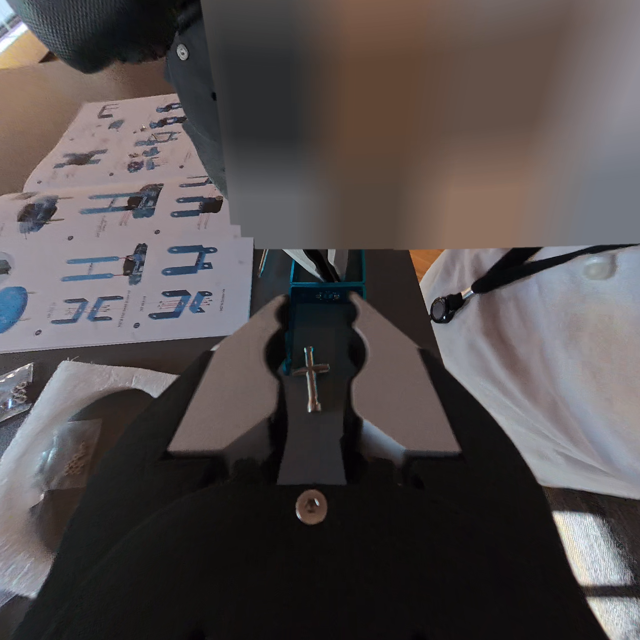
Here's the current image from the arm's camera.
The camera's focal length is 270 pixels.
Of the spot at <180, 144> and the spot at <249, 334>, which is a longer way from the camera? spot at <180, 144>
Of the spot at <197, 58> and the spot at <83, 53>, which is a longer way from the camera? spot at <197, 58>
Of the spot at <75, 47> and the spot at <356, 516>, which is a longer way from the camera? spot at <75, 47>
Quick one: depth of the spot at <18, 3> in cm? 6.6
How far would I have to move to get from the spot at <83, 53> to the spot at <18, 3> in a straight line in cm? 1.3
